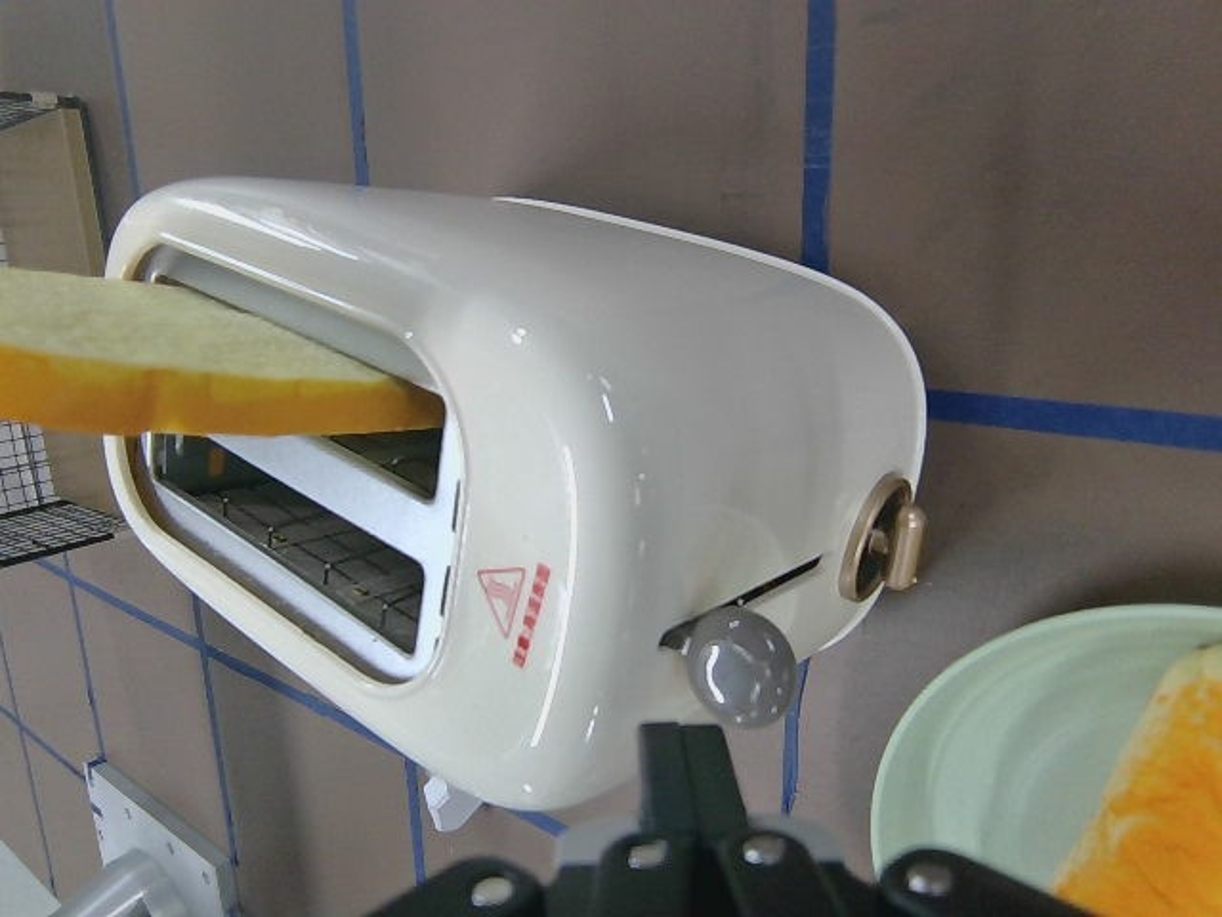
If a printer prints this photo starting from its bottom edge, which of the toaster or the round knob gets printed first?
The round knob.
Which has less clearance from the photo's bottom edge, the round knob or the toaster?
The round knob.
